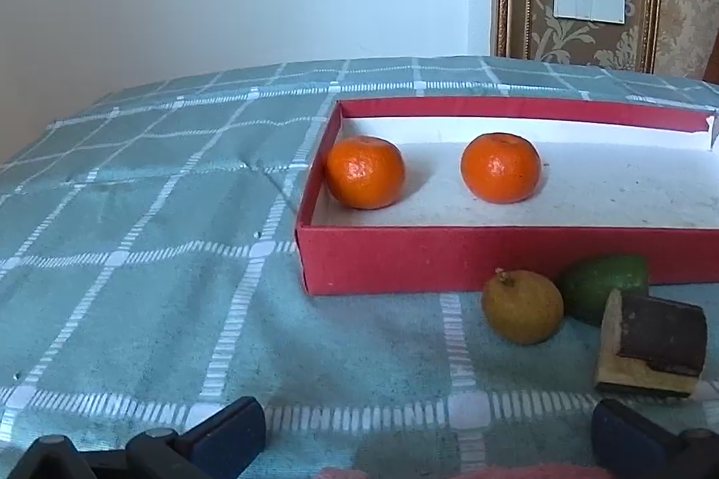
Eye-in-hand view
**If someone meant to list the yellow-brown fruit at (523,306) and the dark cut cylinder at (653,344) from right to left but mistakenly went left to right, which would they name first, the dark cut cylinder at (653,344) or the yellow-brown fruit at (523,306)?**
the yellow-brown fruit

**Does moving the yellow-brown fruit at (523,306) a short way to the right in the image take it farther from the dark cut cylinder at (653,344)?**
no

